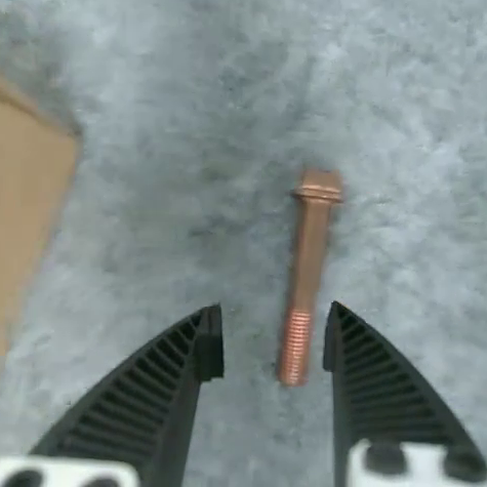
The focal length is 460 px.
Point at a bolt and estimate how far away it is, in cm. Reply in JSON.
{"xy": [311, 273], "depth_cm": 16.0}
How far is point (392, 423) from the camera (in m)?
0.075
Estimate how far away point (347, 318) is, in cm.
10.9
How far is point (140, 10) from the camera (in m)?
0.180
